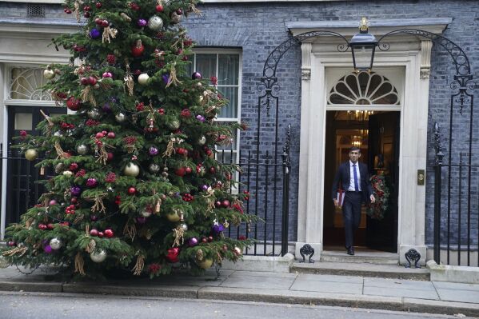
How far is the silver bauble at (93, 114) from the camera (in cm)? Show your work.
Opposite edges: (87, 114), (100, 114)
Real span ≈ 16.7 cm
Span in pixels = 100 − 87 = 13 px
Focal length ≈ 630 px
Depth = focal length × real span / span in pixels = 630 × 16.7 / 13 = 809.3 cm
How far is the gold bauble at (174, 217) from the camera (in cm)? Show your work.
Opposite edges: (167, 217), (180, 217)
Real span ≈ 17.4 cm
Span in pixels = 180 − 167 = 13 px
Depth = focal length × real span / span in pixels = 630 × 17.4 / 13 = 843.2 cm
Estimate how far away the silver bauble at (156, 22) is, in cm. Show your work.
Opposite edges: (147, 23), (163, 23)
Real span ≈ 20.9 cm
Span in pixels = 163 − 147 = 16 px
Depth = focal length × real span / span in pixels = 630 × 20.9 / 16 = 822.9 cm
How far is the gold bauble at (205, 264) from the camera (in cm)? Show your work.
Opposite edges: (198, 263), (213, 263)
Real span ≈ 20.3 cm
Span in pixels = 213 − 198 = 15 px
Depth = focal length × real span / span in pixels = 630 × 20.3 / 15 = 852.6 cm
